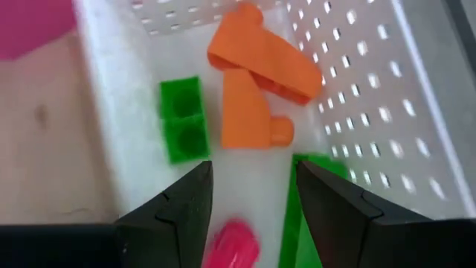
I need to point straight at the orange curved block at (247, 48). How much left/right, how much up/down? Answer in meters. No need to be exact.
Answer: left 0.00, up 0.05
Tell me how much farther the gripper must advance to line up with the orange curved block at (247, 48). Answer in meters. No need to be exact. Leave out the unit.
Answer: 0.11
